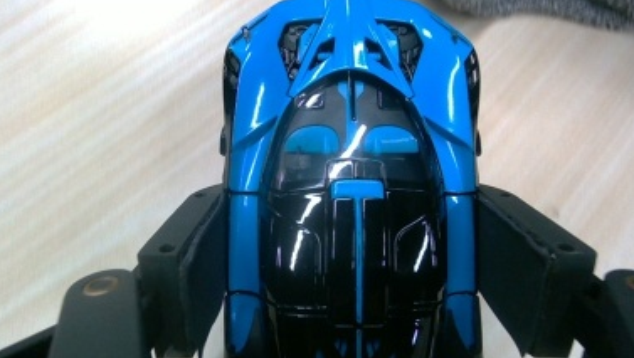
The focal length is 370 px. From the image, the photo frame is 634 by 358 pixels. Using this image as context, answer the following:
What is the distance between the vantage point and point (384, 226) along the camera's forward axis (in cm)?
7.3

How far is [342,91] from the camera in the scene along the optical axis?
8.4cm

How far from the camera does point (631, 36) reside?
0.183 m

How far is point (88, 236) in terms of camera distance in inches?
5.04

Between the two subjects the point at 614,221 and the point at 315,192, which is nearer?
the point at 315,192

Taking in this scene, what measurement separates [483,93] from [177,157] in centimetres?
13.4

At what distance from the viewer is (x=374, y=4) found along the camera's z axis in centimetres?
9.2

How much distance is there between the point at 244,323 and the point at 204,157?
0.264ft

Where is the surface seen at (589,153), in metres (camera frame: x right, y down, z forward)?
(0.117, -0.011, 0.157)

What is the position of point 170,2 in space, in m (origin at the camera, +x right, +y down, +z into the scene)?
(-0.067, -0.081, 0.167)

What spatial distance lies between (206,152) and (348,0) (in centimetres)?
8.0

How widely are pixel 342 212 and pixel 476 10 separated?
0.509ft

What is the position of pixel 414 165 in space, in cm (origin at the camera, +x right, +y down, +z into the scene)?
(2.1, -0.3, 7.9)

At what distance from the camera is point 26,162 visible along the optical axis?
136 mm

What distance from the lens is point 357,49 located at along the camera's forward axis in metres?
0.087

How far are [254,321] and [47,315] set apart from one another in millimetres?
87

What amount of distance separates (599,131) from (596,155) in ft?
0.041

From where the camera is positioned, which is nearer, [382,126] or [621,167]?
[382,126]

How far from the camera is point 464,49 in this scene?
0.088 meters

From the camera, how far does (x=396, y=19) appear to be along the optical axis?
0.297ft

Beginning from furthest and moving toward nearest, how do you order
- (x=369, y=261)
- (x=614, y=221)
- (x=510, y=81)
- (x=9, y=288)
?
(x=510, y=81), (x=614, y=221), (x=9, y=288), (x=369, y=261)

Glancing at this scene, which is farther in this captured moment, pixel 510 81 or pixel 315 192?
pixel 510 81

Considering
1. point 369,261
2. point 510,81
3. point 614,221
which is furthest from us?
point 510,81
